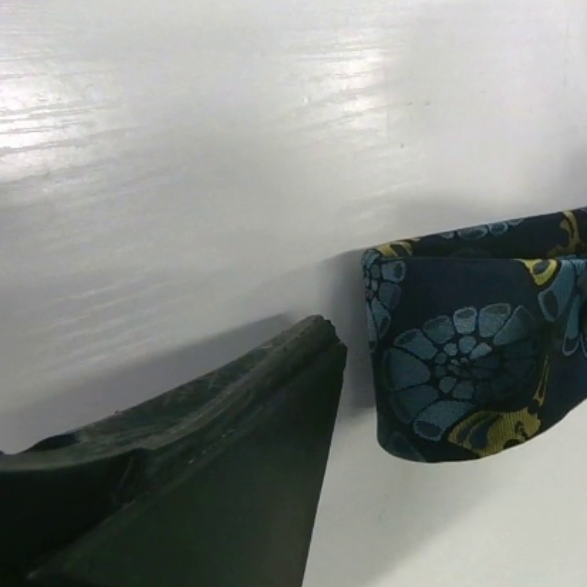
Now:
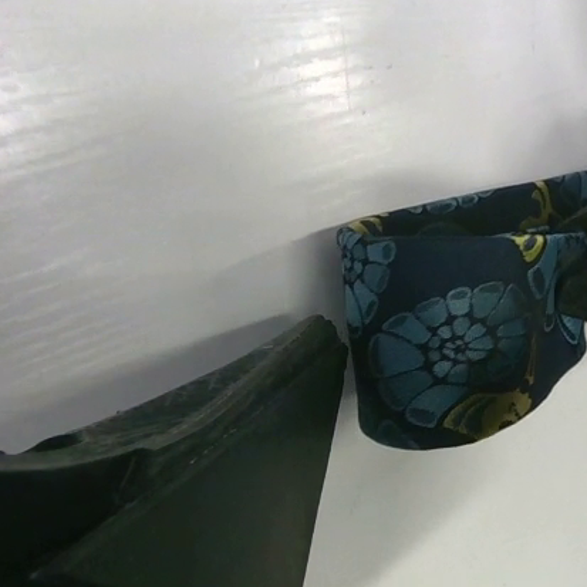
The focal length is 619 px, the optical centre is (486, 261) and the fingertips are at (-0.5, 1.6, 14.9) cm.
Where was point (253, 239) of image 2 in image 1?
[286, 257]
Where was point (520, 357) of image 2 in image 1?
[529, 378]
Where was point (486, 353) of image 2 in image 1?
[492, 371]
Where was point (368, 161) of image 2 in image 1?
[404, 190]
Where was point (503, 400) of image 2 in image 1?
[510, 418]
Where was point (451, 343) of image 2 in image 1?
[456, 360]
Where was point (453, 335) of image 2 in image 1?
[458, 352]
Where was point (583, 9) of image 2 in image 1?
out of view
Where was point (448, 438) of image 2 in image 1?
[453, 452]
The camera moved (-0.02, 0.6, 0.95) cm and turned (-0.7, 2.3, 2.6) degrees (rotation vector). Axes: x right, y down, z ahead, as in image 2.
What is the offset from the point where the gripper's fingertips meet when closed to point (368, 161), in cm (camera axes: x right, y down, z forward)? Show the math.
In image 1: (404, 190)
Lens distortion: small
Corrected for the turn = (404, 190) rotated by (0.7, -2.3, -2.6) degrees = (375, 186)
Shift in y = 186 - 161 = 25 px
Pixels from centre = 186 - 261 = -75 px
Depth = (focal length * move down - pixels from centre * move ahead) / shift = (619 * 0.6 - (-75) * 0.95) / 25 = (371.4 - (-71.25)) / 25 = 442.65 / 25 = 17.7 cm
Right of the camera = (x - centre x) * depth / focal length = (368 - 486) * 17.7 / 619 = -3.4 cm
Down from the camera = (y - centre y) * depth / focal length = (161 - 261) * 17.7 / 619 = -2.9 cm
Offset = (right, down, depth) - fingertips = (-3.4, -2.9, 17.7) - (-0.5, 1.6, 14.9) = (-2.9, -4.5, 2.8) cm
If I closed now, would that point be between the fingertips? no
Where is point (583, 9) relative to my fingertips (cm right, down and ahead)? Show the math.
In image 1: out of view, so can't triangulate
Depth by eye ~ 23.7 cm
Right of the camera = (x - centre x) * depth / focal length = (583 - 486) * 23.7 / 619 = 3.7 cm
Down from the camera = (y - centre y) * depth / focal length = (9 - 261) * 23.7 / 619 = -9.6 cm
Offset = (right, down, depth) - fingertips = (3.7, -9.6, 23.7) - (-0.5, 1.6, 14.9) = (4.2, -11.2, 8.8) cm
If I closed now, would that point be between the fingertips? no
